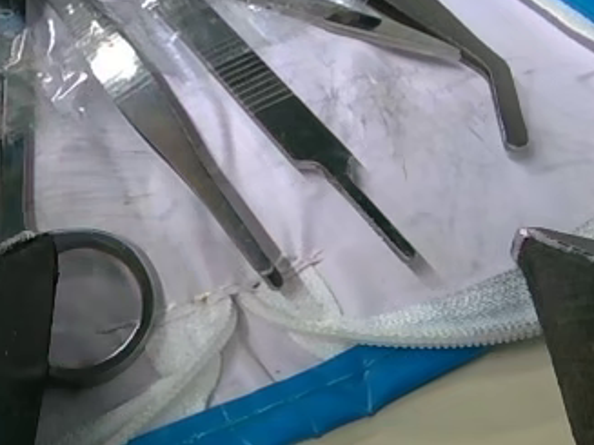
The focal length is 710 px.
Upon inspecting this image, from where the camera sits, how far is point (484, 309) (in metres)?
0.102

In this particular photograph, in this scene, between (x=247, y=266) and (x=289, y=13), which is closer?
(x=247, y=266)

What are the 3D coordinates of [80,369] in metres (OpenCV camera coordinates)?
(-0.030, 0.020, 0.095)

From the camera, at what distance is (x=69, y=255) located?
10.8 centimetres

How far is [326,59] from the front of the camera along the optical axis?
14.3cm

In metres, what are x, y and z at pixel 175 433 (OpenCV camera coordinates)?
(-0.016, 0.027, 0.092)

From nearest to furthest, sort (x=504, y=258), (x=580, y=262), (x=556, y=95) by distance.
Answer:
(x=580, y=262) < (x=504, y=258) < (x=556, y=95)

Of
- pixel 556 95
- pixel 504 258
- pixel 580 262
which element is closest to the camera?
pixel 580 262

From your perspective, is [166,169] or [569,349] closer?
[569,349]

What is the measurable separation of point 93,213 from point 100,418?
36 millimetres

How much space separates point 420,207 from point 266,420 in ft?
0.143

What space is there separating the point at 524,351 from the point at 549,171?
1.34 inches

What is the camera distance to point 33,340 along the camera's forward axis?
0.091m

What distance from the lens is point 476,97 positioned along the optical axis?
5.31 inches

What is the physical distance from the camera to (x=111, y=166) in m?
0.121

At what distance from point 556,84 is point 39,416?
107 millimetres

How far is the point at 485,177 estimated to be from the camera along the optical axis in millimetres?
122

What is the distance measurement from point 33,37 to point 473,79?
3.51 inches

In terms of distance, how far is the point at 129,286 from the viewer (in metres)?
0.106

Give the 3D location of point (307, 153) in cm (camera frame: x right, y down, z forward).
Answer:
(0.2, -1.2, 12.5)

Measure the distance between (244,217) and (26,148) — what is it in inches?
1.62

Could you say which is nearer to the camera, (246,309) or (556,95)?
(246,309)

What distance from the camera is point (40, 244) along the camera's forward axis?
9.8 cm
